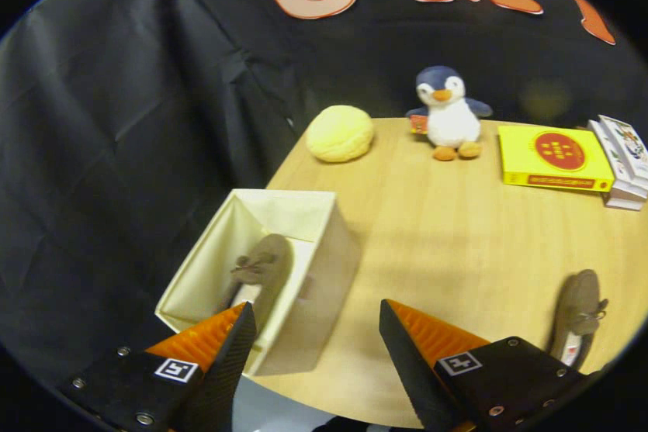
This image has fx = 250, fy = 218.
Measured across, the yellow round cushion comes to 0.17 metres.
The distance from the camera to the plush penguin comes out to 0.44 metres.
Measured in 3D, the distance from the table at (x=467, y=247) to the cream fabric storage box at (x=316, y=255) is 0.26 metres.
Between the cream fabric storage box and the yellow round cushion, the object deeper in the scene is the yellow round cushion.
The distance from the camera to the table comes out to 0.35 metres.
